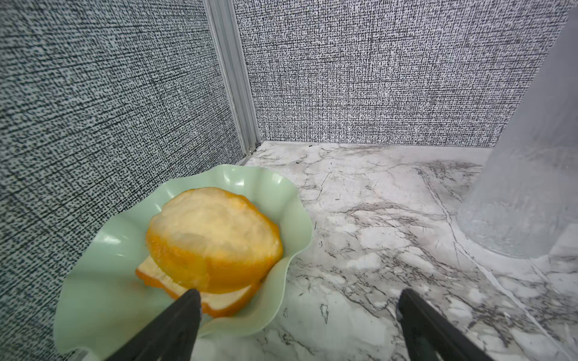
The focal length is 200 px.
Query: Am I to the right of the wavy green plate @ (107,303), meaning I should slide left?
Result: yes
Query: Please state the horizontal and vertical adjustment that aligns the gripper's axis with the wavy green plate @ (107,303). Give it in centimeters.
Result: Shift 15.9 cm to the left and 7.3 cm down.
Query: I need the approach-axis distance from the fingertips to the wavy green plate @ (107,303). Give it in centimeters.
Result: 4.7 cm from the fingertips.
